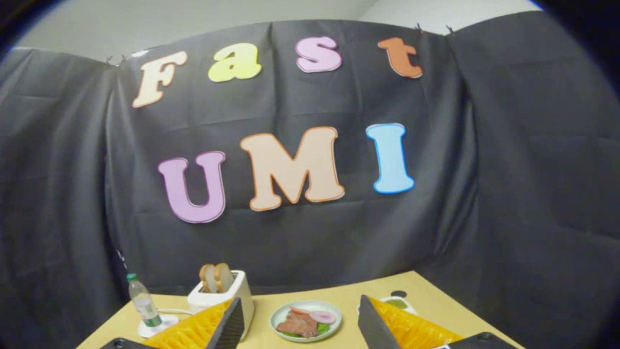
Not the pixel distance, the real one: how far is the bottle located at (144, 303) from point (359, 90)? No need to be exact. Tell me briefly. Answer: approx 114 centimeters
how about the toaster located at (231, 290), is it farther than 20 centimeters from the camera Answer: Yep.
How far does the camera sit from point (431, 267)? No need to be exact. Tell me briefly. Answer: Depth: 84 centimeters.
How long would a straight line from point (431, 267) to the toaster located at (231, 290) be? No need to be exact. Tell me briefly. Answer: Roughly 82 centimeters.
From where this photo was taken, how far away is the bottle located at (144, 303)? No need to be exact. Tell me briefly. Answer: Roughly 42 centimeters.
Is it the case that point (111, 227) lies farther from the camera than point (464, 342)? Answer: Yep.
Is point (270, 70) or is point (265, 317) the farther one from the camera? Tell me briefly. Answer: It would be point (270, 70).
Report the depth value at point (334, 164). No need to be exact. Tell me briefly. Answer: Approximately 89 centimeters.
